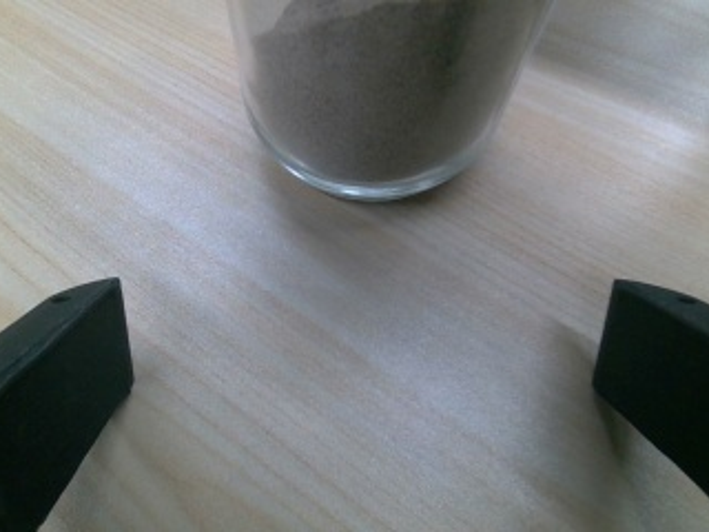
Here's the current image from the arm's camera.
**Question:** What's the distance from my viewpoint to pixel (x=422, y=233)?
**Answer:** 8.2 cm

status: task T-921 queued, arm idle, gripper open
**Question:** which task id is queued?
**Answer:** The queued task is T-921.

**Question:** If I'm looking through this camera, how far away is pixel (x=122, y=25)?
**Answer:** 10.2 cm

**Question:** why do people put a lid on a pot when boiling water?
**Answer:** A lid traps heat and steam, so the water boils faster.

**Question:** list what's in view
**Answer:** A clear container with grey-brown powder, a light wood-grain surface, and two black gripper fingers.

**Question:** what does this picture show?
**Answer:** It shows a clear container of grey-brown powdery material standing on a wood-grain surface, with black gripper fingers at the left and right edges.

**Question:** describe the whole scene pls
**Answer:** A clear, round-based container partly filled with fine grey-brown material stands on a pale wood-grain surface, with its top cut off by the frame. Two black gripper fingers reach in from the left and right edges, with nothing held between them.

